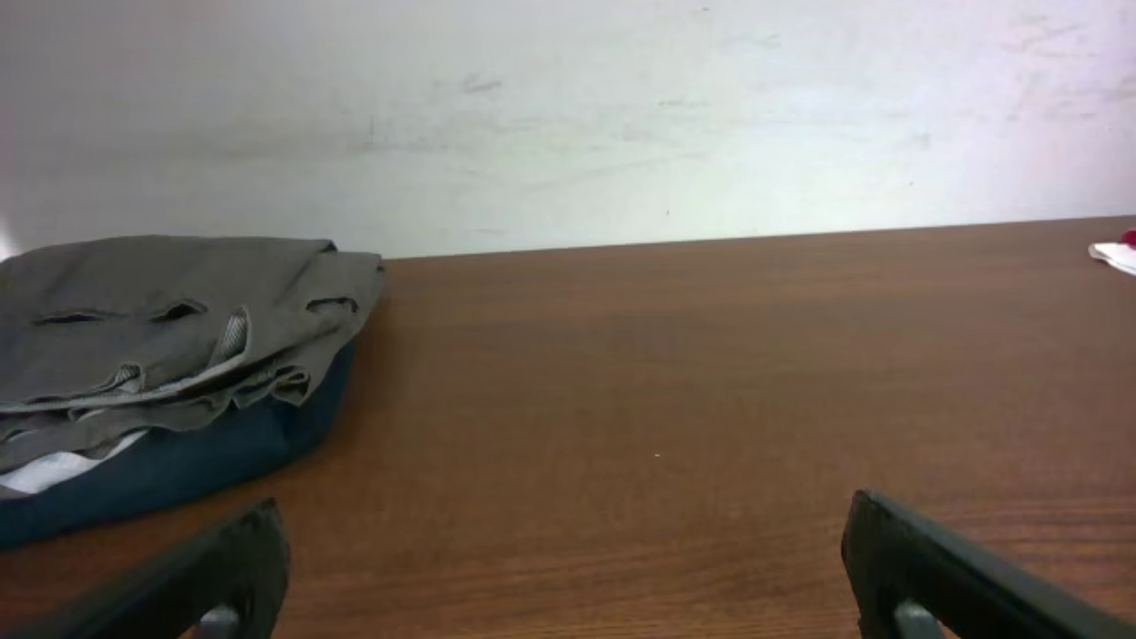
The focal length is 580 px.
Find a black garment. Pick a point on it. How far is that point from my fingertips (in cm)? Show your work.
Where the fingertips would meet: pixel (564, 524), depth: about 9.5 cm
Black garment: pixel (174, 467), depth: about 30.0 cm
Forward = object depth - fingertip depth = 30.0 - 9.5 = 20.5 cm
Right of the fingertips: about -20.7 cm
Down from the fingertips: about 4.4 cm
Straight-line distance = sqrt(forward^2 + right^2 + down^2) = sqrt(20.5^2 + (-20.7)^2 + 4.4^2) = 29.5 cm
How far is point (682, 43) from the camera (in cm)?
53.1
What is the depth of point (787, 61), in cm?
54.4
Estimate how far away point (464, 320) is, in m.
0.50
